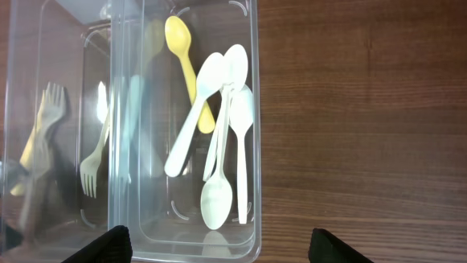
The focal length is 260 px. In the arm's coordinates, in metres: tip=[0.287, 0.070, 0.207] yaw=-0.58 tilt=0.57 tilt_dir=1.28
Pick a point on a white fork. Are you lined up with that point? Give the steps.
White fork: at (90, 164)
Spot straight below the gripper: (253, 195)
Error right in the image ~ -0.212 m
Error up in the image ~ 0.036 m
Image right, in the arm's axes = (cos(yaw), sin(yaw)) = (cos(-0.58), sin(-0.58)) = (0.836, -0.548)
Image up, in the arm's axes = (-sin(yaw), cos(yaw)) = (0.548, 0.836)
Move = error right * image right + error up * image up = -0.212 * (0.836, -0.548) + 0.036 * (0.548, 0.836) = (-0.158, 0.146) m
Goal = tip + move = (0.287, 0.070) + (-0.158, 0.146) = (0.129, 0.216) m
Length of the move = sqrt((-0.158)**2 + 0.146**2) = 0.215 m
Lined up (within 0.02 m)? 0.215 >= 0.02, so no
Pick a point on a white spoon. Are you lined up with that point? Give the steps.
White spoon: at (211, 76)
Spot straight below the gripper: (253, 195)
Error right in the image ~ -0.047 m
Error up in the image ~ 0.139 m
Image right, in the arm's axes = (cos(yaw), sin(yaw)) = (cos(-0.58), sin(-0.58)) = (0.836, -0.548)
Image up, in the arm's axes = (-sin(yaw), cos(yaw)) = (0.548, 0.836)
Move = error right * image right + error up * image up = -0.047 * (0.836, -0.548) + 0.139 * (0.548, 0.836) = (0.037, 0.142) m
Goal = tip + move = (0.287, 0.070) + (0.037, 0.142) = (0.324, 0.212) m
Length of the move = sqrt(0.037**2 + 0.142**2) = 0.147 m
Lined up (within 0.02 m)? 0.147 >= 0.02, so no
